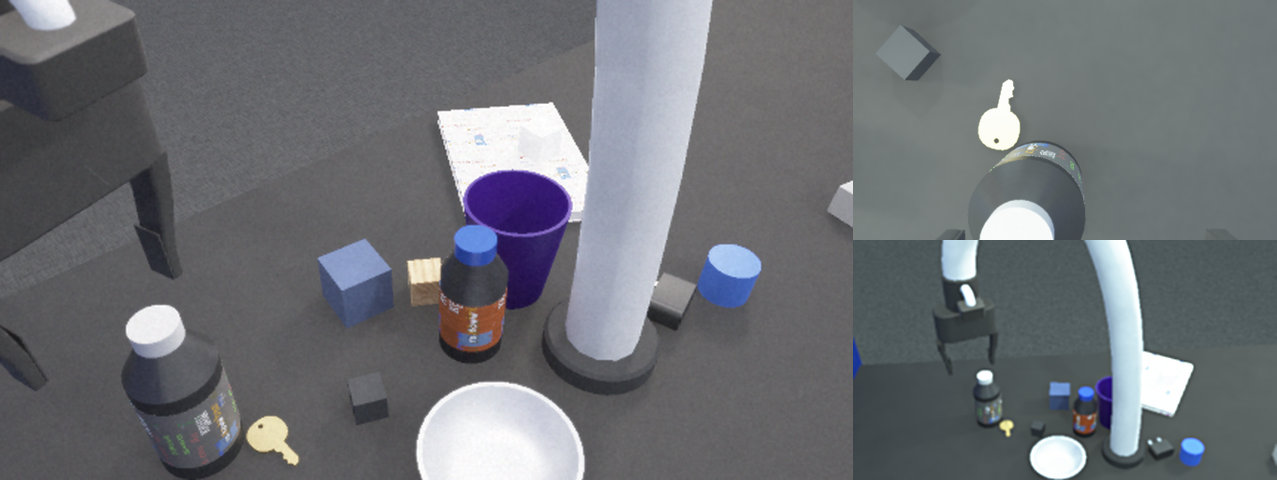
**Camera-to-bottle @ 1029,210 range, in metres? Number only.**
0.18

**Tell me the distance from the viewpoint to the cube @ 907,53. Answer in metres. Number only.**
0.28

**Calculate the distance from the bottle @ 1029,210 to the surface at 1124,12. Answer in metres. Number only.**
0.17

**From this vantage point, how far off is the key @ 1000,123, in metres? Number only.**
0.30

